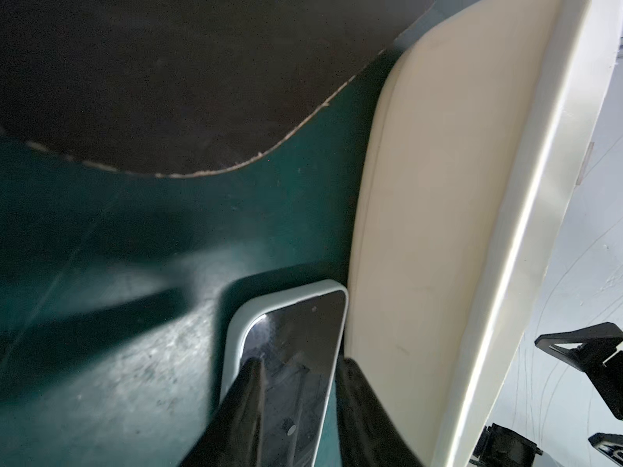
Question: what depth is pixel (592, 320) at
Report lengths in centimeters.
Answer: 65.6

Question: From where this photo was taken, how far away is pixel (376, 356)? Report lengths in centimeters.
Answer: 14.1

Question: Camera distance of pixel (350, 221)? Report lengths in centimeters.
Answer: 15.6

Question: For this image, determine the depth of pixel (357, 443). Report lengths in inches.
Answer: 2.9

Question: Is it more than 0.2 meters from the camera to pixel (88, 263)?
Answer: No

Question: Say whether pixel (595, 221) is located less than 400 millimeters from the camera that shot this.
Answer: No

